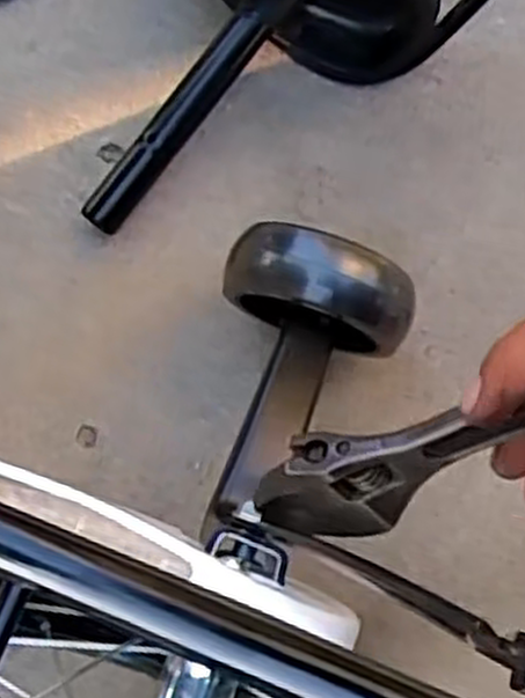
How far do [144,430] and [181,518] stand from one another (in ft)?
0.18

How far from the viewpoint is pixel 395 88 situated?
56.8cm

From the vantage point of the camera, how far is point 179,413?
1.770 feet

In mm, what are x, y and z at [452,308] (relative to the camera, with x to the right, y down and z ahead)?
(112, -24, 541)

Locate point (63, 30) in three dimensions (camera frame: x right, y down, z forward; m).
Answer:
(-0.128, -0.205, 0.581)

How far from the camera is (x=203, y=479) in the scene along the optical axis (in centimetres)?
53.4

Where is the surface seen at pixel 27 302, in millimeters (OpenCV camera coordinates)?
(-141, -28, 557)

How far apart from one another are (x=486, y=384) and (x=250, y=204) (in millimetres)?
315

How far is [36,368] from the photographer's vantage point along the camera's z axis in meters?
0.55

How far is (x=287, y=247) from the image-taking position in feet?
1.52

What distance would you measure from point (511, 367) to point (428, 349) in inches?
11.25

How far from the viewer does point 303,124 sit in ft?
1.85

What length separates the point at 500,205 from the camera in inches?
21.83

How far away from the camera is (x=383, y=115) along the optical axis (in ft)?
1.86

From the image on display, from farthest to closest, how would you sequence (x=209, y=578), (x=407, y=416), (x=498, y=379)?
1. (x=407, y=416)
2. (x=209, y=578)
3. (x=498, y=379)

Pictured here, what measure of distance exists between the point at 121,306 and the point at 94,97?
0.446 feet

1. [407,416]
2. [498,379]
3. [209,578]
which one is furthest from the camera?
[407,416]

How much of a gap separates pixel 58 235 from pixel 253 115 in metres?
0.14

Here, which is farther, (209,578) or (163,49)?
(163,49)

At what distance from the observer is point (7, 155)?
0.57 metres

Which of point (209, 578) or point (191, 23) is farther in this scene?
point (191, 23)

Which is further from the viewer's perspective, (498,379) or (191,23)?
(191,23)

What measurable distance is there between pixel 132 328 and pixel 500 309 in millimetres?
217
